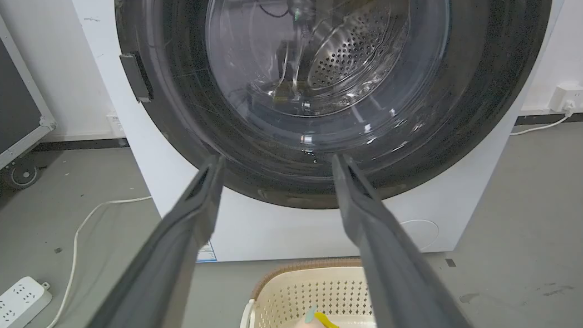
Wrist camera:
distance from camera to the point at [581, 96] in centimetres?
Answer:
94.2 centimeters
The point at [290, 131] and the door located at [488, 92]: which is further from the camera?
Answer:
The point at [290, 131]
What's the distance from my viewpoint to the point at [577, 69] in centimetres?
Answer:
90.8 centimeters
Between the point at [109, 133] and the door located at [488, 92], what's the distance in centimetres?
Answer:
119.8 centimeters
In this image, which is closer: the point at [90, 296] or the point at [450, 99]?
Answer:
The point at [450, 99]
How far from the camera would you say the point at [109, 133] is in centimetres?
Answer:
103.8 centimeters
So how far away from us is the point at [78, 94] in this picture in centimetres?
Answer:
93.3 centimeters
